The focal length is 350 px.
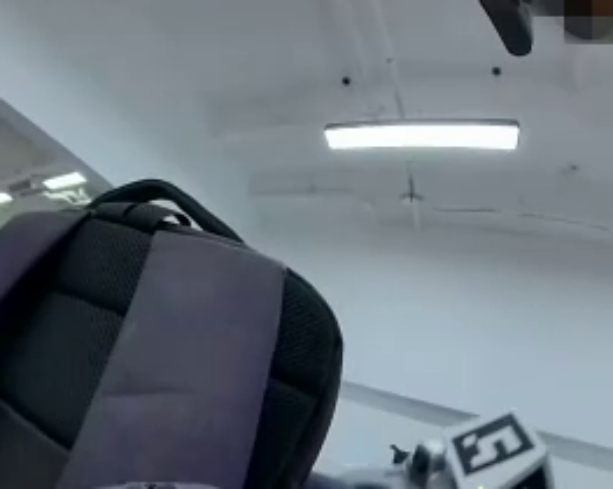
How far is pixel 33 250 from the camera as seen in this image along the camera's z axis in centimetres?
20.5

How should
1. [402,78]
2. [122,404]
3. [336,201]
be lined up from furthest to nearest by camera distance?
[336,201] > [402,78] > [122,404]

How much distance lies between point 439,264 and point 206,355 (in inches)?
143.27

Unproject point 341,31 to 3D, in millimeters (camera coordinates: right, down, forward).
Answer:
(330, -1478, 2509)

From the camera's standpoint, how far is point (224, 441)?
0.14 metres

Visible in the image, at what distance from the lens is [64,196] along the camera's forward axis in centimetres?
387.9

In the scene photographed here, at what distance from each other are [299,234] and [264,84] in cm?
164.0

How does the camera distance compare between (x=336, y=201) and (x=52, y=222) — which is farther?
(x=336, y=201)

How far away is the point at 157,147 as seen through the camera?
2734 mm

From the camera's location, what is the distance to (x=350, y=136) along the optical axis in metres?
2.56

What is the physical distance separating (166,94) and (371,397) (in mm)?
3195

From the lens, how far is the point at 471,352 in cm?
315.6

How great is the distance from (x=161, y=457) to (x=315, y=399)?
4.06 inches

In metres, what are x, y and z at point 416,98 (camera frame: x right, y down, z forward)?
(0.877, -1.102, 2.874)

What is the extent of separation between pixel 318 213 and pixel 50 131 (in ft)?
9.22

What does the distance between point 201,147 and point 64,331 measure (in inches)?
130.79

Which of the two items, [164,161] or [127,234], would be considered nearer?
[127,234]

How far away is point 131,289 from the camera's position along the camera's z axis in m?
0.20

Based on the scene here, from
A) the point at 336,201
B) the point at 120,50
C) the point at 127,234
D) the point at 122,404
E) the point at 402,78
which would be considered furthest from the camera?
the point at 336,201

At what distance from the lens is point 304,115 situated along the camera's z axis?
3.17m

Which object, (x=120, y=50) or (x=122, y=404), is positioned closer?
(x=122, y=404)

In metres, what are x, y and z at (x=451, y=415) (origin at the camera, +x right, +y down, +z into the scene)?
(1.323, 1.374, 2.984)

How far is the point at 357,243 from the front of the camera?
12.618ft
